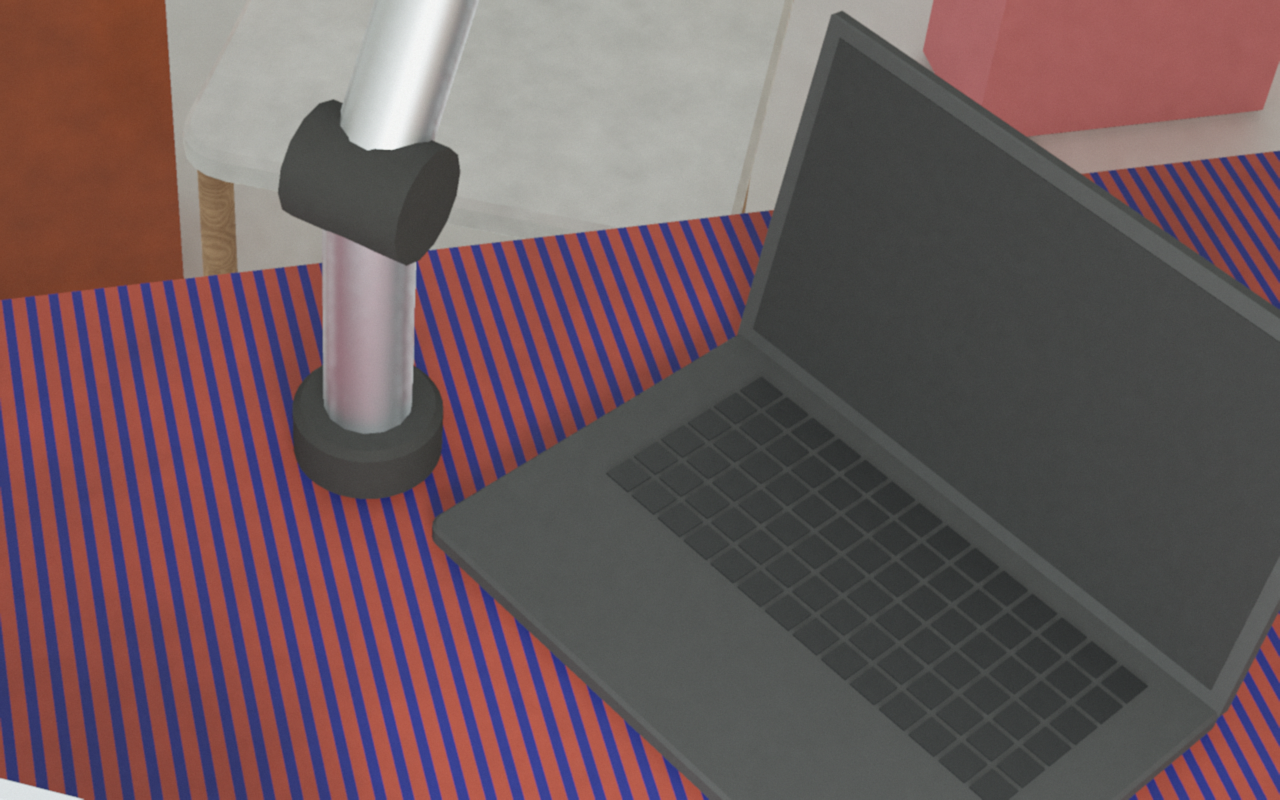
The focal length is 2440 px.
From this vantage point, how far off is the laptop seen at (x=920, y=482)? Measure in cm. Roughly is fine.
Answer: 124
Which is closest to the camera between the spot at (x=1038, y=469) and the spot at (x=503, y=17)?
Answer: spot at (x=1038, y=469)
the depth at the spot at (x=1005, y=671)? Measure in cm. Roughly is fine.
Answer: 116
Which one's nearer, the spot at (x=1070, y=155) or the spot at (x=973, y=619)?
Answer: spot at (x=973, y=619)
Measure the straight-line distance from the spot at (x=973, y=619) to the laptop seen at (x=920, y=482). Measure in cm. Roughly is fine.
Answer: 9
I'd like the distance from the camera to the spot at (x=1107, y=389). Measure in cm. Roughly is fine.
Answer: 114
